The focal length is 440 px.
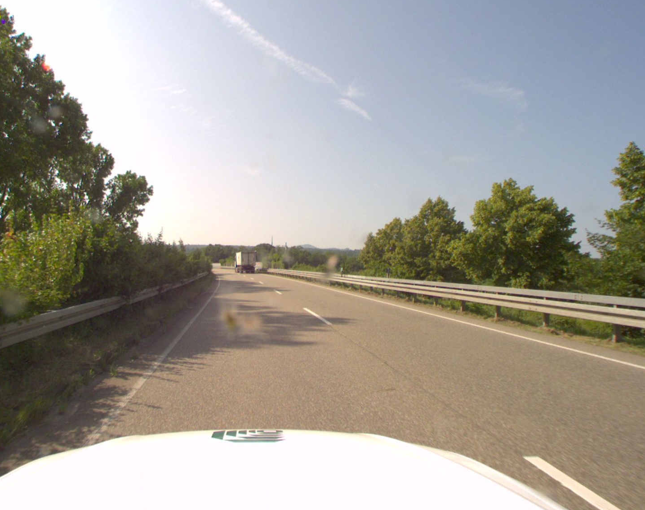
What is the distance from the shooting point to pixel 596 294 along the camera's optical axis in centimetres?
1197

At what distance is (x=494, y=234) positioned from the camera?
31.0 m

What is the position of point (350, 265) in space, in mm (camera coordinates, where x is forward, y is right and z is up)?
(51712, 3206, -1191)

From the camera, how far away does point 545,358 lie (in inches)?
304

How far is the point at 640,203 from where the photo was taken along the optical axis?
62.5 ft

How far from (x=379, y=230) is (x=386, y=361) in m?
55.5

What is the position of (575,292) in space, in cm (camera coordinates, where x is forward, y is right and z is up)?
(1102, 561, -85)

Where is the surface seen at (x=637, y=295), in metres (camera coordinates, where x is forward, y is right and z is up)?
(11.64, 7.21, -0.95)

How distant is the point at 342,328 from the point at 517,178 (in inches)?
1064

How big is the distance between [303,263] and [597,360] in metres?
68.0

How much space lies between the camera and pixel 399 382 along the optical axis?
5.80m

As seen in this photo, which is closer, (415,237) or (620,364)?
(620,364)

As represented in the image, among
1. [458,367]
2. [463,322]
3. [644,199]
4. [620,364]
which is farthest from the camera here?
[644,199]

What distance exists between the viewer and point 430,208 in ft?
154

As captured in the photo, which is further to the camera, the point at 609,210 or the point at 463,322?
the point at 609,210

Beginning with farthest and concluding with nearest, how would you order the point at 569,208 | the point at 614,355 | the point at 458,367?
the point at 569,208
the point at 614,355
the point at 458,367

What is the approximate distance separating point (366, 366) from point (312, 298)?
1342 cm

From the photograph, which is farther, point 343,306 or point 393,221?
point 393,221

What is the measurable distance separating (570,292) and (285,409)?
8889 millimetres

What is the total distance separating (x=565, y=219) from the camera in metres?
31.3

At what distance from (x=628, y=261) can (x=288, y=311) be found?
860cm

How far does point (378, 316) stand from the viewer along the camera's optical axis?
43.5 feet

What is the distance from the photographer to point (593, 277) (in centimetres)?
1238
